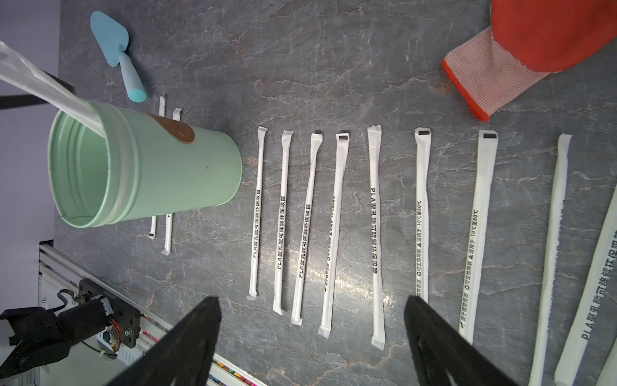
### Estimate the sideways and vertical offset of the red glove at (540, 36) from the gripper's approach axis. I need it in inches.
right 7.5 inches, up 4.4 inches

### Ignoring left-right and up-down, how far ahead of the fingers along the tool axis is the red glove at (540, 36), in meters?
0.152 meters

